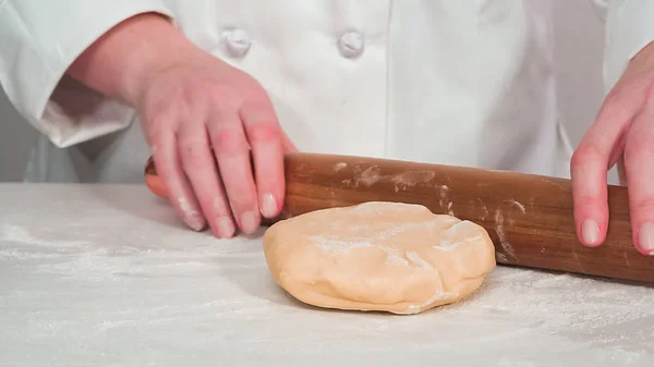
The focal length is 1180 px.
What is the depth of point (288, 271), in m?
0.646
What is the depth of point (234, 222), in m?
0.795
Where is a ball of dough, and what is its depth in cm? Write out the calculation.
Pixel: (377, 258)
Endpoints: (266, 256), (493, 258)
Span in the image = √((493 - 266)² + (258 - 256)²) = 227 px
True span ≈ 12.5 cm
Depth = focal length × true span / span in the image = 1180 × 12.5 / 227 = 65.0 cm
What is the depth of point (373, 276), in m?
0.635
